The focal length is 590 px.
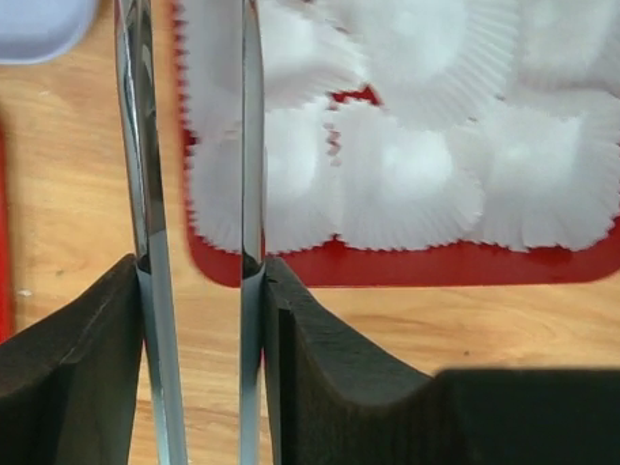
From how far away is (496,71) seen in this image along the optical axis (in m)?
0.24

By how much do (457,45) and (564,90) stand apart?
5.1 cm

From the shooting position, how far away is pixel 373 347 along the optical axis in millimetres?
91

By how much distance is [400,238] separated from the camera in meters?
0.28

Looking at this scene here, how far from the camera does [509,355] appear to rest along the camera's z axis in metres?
0.36

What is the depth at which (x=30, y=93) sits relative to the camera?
0.823ft

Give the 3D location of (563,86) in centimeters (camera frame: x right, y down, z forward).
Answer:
(10.8, -6.4, 26.5)

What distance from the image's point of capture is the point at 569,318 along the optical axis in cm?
34.9

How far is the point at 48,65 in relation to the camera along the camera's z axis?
245 millimetres

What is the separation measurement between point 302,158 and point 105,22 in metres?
0.10

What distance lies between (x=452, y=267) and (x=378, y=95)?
0.08 m

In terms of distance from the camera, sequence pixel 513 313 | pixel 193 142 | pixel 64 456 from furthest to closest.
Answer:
pixel 513 313 → pixel 193 142 → pixel 64 456

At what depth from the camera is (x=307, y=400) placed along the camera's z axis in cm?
7.5

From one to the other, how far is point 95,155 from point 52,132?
2.3 cm

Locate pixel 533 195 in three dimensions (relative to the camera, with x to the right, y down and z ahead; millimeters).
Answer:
(103, -18, 290)

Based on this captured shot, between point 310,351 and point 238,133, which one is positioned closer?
point 310,351

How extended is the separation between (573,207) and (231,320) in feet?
0.59

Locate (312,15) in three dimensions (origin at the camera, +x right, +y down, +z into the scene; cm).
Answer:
(0.1, -8.6, 22.9)

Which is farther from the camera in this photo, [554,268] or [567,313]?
[567,313]

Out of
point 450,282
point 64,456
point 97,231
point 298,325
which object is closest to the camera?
point 64,456

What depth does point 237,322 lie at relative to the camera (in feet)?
1.09

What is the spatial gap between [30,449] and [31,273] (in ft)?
0.89

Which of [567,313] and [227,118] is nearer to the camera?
[227,118]
